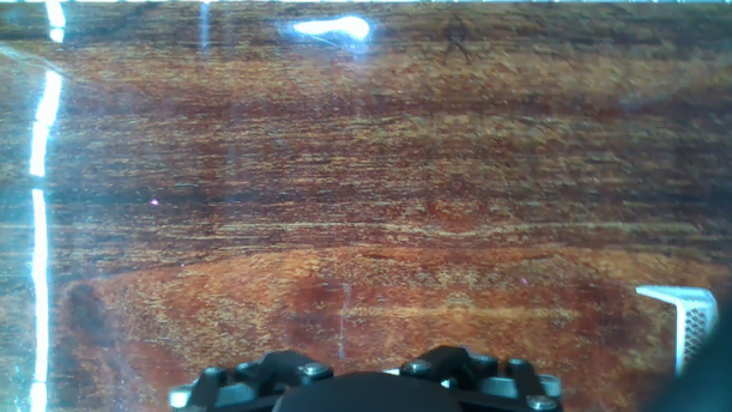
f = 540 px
By my estimate, the point at (581, 327) is 42.4 cm from the camera.
The point at (227, 26) appears at a camera distance of 42.8 cm.
From where the picture was taken, the point at (380, 17) is about 42.7 cm away.
The distance between the lens and the point at (490, 304) is 42.5 cm.
The image puts the point at (364, 199) at a depth of 42.7 cm.
